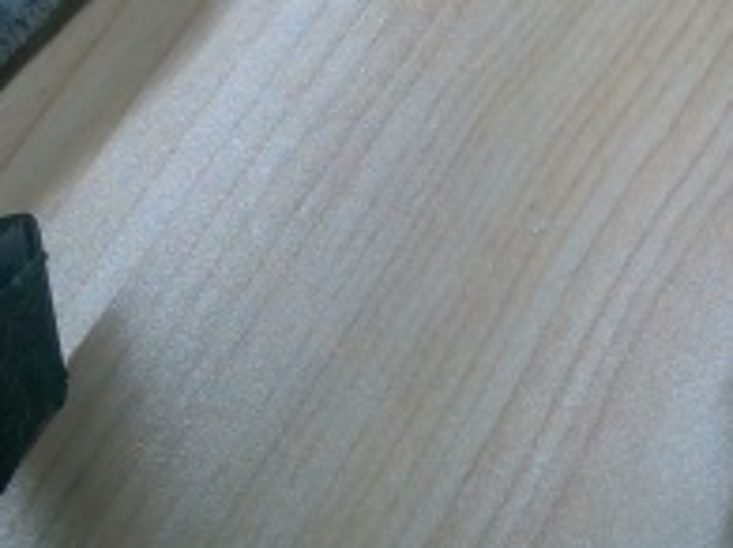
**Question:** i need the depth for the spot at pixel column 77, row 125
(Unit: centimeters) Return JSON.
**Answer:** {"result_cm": 11.1}

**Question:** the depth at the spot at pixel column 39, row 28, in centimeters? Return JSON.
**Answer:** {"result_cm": 11.7}

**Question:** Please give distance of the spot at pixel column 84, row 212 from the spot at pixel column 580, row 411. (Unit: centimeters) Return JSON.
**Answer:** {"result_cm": 6.7}

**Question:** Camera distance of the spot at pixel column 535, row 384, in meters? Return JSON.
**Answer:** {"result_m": 0.097}

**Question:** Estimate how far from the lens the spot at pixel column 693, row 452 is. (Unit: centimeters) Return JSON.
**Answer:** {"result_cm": 9.3}

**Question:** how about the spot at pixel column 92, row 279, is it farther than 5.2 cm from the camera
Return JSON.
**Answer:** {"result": true}

